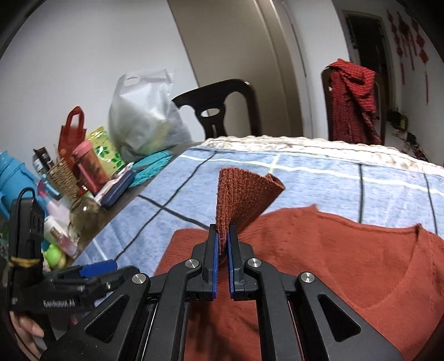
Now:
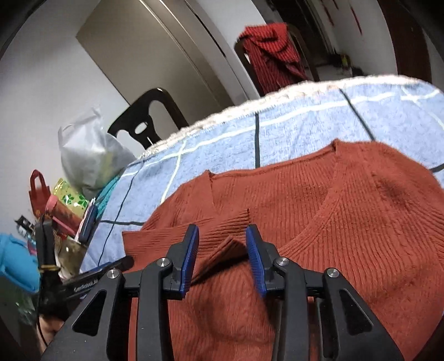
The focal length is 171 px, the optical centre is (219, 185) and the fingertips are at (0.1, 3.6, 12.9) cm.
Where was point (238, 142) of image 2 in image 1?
[345, 187]
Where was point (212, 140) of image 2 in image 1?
[314, 171]
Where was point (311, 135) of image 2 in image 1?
[402, 210]
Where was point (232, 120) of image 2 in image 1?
[336, 158]
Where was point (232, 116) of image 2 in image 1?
[333, 153]
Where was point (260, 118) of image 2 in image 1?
[363, 171]
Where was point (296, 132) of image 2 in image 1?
[393, 202]
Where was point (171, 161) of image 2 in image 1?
[260, 170]
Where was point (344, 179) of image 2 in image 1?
[417, 260]
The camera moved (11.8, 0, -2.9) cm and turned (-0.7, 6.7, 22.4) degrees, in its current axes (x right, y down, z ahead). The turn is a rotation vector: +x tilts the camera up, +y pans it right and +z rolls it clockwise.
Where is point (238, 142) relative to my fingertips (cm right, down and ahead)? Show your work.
In image 1: (345, 187)
Lens distortion: too large to triangulate
Depth ≈ 24.7 cm
Right of the camera = (x - centre x) × depth / focal length = (238 - 219) × 24.7 / 171 = 2.7 cm
Down from the camera = (y - centre y) × depth / focal length = (142 - 185) × 24.7 / 171 = -6.2 cm
Offset = (right, down, depth) - fingertips = (2.7, -6.2, 24.7) - (0.1, 3.6, 12.9) = (2.6, -9.8, 11.8) cm
If I closed now, would that point be between the fingertips? no
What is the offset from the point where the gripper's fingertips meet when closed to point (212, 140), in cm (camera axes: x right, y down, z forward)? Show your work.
In image 1: (314, 171)
Lens distortion: too large to triangulate
Depth ≈ 28.5 cm
Right of the camera ≈ -1.3 cm
Down from the camera ≈ -7.6 cm
Offset = (right, down, depth) - fingertips = (-1.3, -7.6, 28.5) - (0.1, 3.6, 12.9) = (-1.4, -11.2, 15.6) cm
If I closed now, would that point be between the fingertips? no
